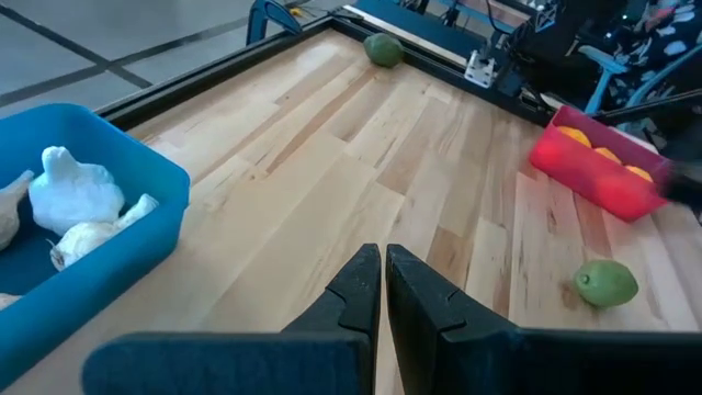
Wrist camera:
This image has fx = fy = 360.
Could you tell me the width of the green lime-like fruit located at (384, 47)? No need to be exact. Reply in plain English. Around 5 cm, I'd say.
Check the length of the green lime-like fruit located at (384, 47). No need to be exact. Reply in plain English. It's about 7 cm long.
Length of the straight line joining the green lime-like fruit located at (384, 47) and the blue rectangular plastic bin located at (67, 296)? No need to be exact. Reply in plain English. Estimated: 57 cm.
